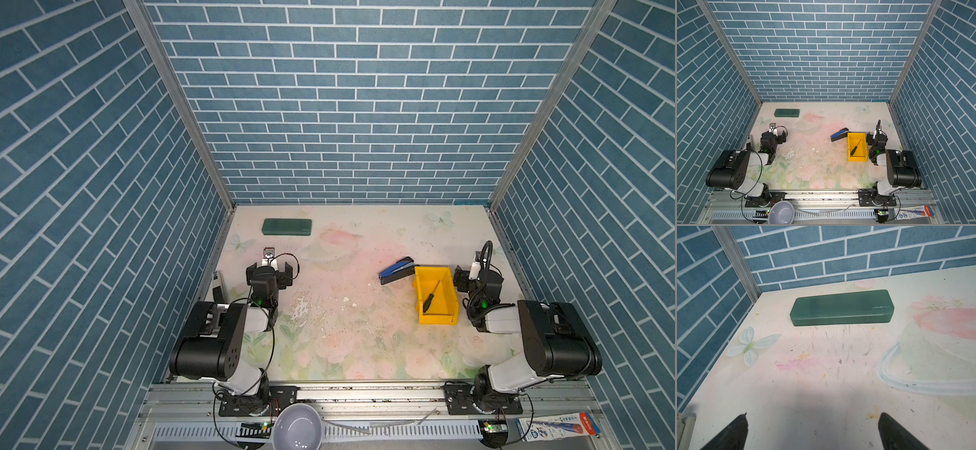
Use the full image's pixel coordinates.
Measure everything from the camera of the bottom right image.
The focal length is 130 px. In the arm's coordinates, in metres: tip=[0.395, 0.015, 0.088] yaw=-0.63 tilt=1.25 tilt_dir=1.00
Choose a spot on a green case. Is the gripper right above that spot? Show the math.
Green case: pixel (841, 307)
Spot straight below the gripper: (823, 440)
Error right in the image ≈ 0.053 m
Error up in the image ≈ 0.199 m
Image right, in the arm's axes = (cos(yaw), sin(yaw)) = (cos(-0.63), sin(-0.63)) = (0.808, -0.589)
Image up, in the arm's axes = (-sin(yaw), cos(yaw)) = (0.589, 0.808)
Move = error right × image right + error up × image up = 0.053 × (0.808, -0.589) + 0.199 × (0.589, 0.808) = (0.160, 0.130) m
Target = tip + move = (0.395, 0.015) + (0.160, 0.130) = (0.555, 0.145) m
Distance to move = √(0.160² + 0.130²) = 0.206 m
Lined up (within 0.02 m)? 0.206 ≥ 0.02, so no
